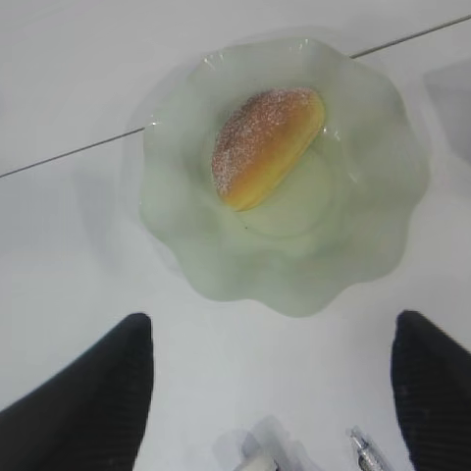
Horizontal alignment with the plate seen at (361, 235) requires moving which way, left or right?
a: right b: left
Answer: a
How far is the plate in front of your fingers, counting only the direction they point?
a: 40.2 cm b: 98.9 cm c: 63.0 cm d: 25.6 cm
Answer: d
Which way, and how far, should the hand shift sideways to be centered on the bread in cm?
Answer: left: 0.2 cm
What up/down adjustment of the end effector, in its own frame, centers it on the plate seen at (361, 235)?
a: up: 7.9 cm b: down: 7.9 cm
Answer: b
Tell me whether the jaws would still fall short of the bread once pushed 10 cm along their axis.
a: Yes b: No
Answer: a
